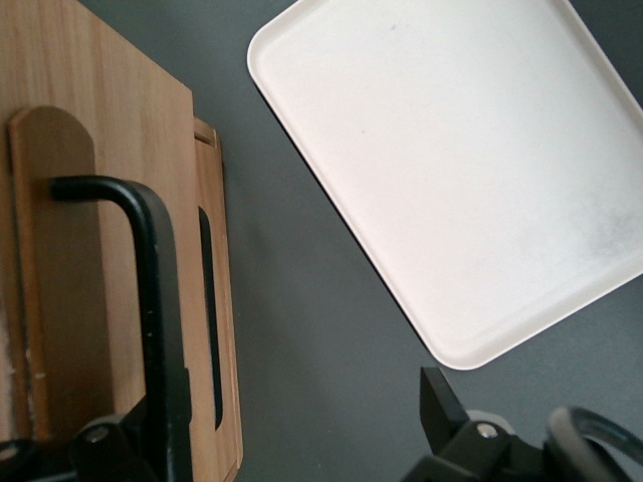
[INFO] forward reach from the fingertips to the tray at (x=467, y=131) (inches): 8.7
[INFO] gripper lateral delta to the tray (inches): 5.5 to the right
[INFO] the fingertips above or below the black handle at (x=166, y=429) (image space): above
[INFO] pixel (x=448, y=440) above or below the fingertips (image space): below
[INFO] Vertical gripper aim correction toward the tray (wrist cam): up
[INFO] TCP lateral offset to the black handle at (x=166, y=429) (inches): 1.5 to the left
